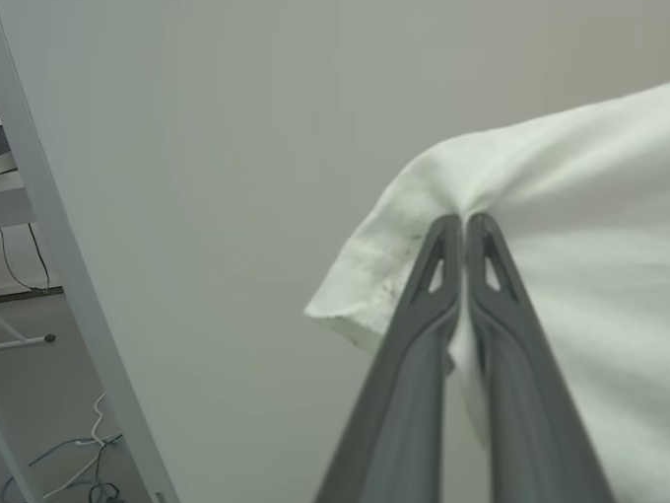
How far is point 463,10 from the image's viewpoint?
0.266 m

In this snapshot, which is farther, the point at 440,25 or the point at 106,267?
the point at 106,267

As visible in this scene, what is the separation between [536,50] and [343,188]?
0.154 meters

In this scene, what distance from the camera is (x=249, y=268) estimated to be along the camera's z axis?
373mm

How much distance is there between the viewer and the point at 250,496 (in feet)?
1.502

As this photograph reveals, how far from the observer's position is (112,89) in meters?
0.341

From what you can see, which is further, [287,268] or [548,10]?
[287,268]

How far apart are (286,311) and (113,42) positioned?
21.2 cm

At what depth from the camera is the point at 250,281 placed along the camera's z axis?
37.7 centimetres

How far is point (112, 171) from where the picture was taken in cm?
36.8

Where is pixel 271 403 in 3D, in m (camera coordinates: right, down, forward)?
(-0.048, 0.119, 0.416)

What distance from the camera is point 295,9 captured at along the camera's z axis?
11.43 inches

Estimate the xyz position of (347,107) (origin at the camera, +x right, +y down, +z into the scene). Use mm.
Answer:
(7, -93, 308)

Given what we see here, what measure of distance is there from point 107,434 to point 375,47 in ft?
4.799

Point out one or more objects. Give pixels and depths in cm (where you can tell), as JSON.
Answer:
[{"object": "grey slanted post", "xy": [41, 185], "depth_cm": 38.3}, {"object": "floor", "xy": [85, 366]}]

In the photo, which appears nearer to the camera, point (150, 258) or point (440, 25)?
point (440, 25)

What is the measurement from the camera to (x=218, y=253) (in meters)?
0.376
